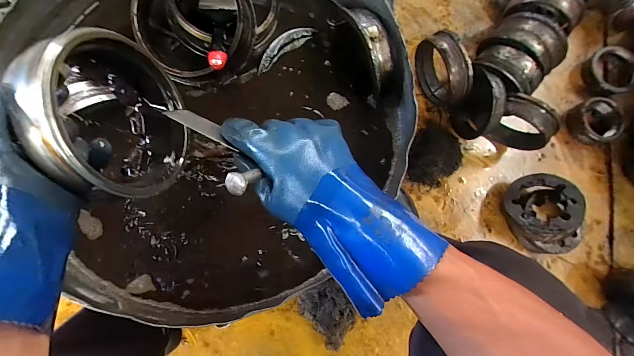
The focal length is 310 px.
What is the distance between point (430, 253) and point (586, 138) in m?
0.94

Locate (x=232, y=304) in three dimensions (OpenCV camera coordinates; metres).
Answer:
(-0.117, 0.175, 0.430)

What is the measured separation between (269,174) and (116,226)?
0.31 meters

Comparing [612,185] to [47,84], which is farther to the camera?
[612,185]

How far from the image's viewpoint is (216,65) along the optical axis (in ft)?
1.40

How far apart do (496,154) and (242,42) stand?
2.510 ft

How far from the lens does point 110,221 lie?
0.44 meters

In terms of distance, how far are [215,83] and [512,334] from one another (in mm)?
482

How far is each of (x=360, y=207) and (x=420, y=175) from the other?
61.8 cm

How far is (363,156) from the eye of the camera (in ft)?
1.58

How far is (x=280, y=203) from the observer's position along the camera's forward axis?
26.5 centimetres

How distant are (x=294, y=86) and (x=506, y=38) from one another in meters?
0.57

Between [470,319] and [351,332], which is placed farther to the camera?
[351,332]

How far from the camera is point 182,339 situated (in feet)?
2.42

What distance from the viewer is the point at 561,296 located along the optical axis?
1.010 ft

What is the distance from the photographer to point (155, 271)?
1.421 feet

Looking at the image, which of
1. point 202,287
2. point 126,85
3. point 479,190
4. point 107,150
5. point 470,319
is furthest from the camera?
point 479,190

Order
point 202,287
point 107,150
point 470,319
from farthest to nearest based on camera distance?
1. point 202,287
2. point 107,150
3. point 470,319

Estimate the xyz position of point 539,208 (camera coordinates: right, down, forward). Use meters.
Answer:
(0.615, 0.085, 0.857)

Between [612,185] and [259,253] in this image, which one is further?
[612,185]

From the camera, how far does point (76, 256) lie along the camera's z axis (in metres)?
0.43

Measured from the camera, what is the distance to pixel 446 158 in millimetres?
799

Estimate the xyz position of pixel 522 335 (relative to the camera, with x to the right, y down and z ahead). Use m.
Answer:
(0.146, 0.112, 0.221)
